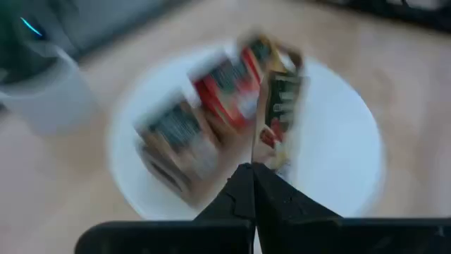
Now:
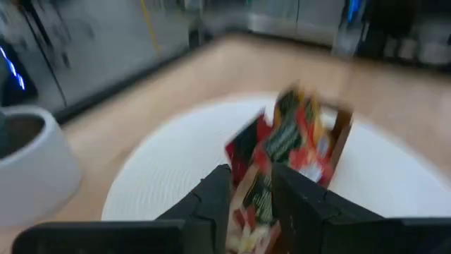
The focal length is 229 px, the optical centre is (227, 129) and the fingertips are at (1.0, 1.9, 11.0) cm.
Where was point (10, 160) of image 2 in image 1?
[37, 94]
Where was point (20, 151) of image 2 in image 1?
[43, 83]
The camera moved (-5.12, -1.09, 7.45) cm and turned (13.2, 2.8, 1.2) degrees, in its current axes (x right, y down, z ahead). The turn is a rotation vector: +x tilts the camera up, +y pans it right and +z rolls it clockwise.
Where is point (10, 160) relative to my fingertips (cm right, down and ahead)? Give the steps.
Match in image 1: (37, 94)
Lens distortion: too large to triangulate
Depth by eye ~ 18.7 cm
Right of the camera ~ -17.9 cm
Down from the camera ~ 2.5 cm
From the fingertips = (right, down, depth) - fingertips = (-17.9, 2.5, 18.7) - (1.0, 1.9, 11.0) = (-18.9, 0.6, 7.7) cm
Between the fingers? no
